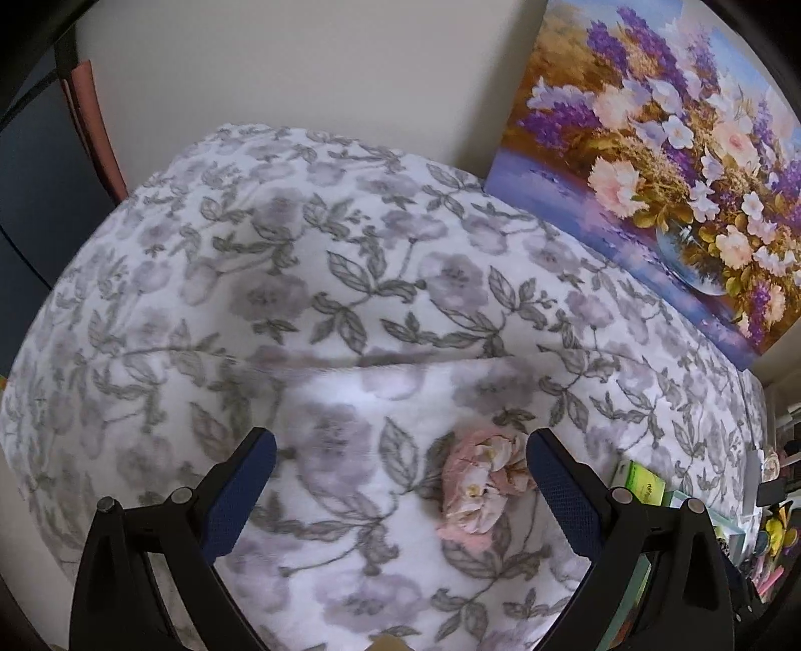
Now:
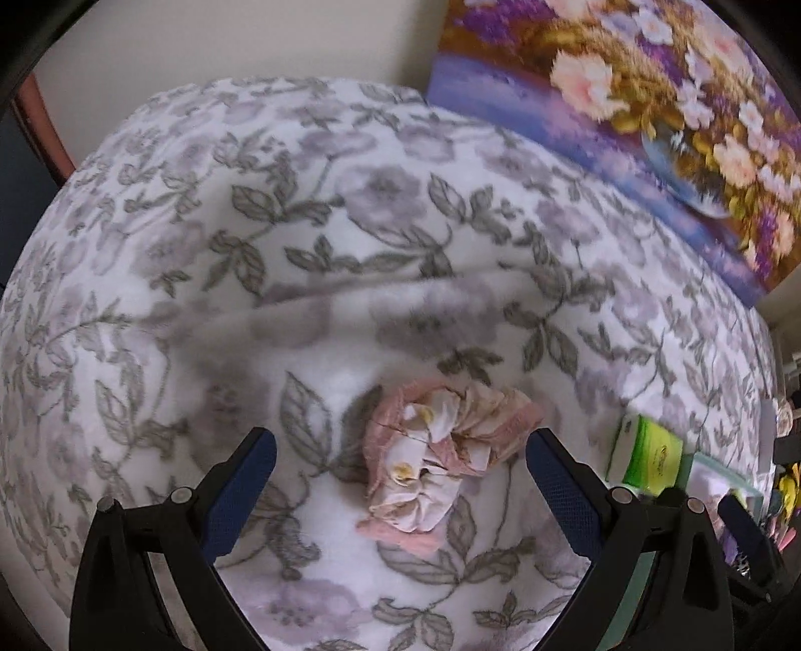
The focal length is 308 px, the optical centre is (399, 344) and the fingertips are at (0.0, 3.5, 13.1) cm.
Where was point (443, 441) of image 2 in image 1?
[499, 470]
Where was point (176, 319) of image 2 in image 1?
[285, 363]
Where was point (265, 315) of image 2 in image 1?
[371, 374]
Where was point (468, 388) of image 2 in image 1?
[516, 436]
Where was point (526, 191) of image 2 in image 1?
[560, 282]
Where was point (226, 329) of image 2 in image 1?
[338, 380]
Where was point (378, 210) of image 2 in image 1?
[452, 295]
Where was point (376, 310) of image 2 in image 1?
[455, 378]
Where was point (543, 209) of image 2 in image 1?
[572, 298]
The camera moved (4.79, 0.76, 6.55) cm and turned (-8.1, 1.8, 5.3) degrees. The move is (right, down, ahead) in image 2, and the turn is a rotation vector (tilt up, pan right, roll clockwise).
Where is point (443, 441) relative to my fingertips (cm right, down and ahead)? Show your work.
In image 1: (499, 470)
Lens distortion: too large to triangulate
Depth by eye ≈ 13.3 cm
Right of the camera ≈ 2.0 cm
Down from the camera ≈ 4.4 cm
From the fingertips = (right, down, depth) - fingertips = (2.0, 4.4, 13.3) - (0.0, 3.5, 13.1) = (2.0, 0.9, 0.2) cm
If I closed now, would that point be between the fingertips? maybe
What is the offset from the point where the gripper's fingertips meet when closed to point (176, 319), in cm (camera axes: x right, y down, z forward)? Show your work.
In image 1: (285, 363)
Lens distortion: too large to triangulate
Depth by eye ≈ 16.1 cm
Right of the camera ≈ -14.4 cm
Down from the camera ≈ -1.6 cm
From the fingertips = (right, down, depth) - fingertips = (-14.4, -1.6, 16.1) - (0.0, 3.5, 13.1) = (-14.4, -5.1, 3.0) cm
If I closed now, would that point be between the fingertips? no
